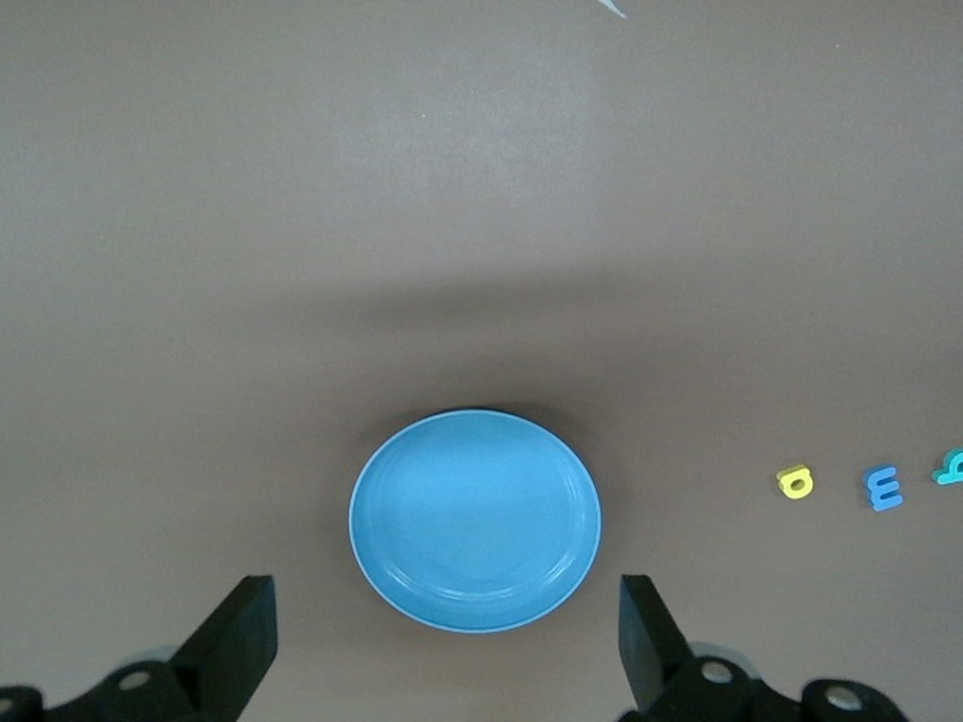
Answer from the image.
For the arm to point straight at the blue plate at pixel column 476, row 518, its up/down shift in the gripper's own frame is 9 centimetres down.
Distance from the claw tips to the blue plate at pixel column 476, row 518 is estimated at 32 centimetres.
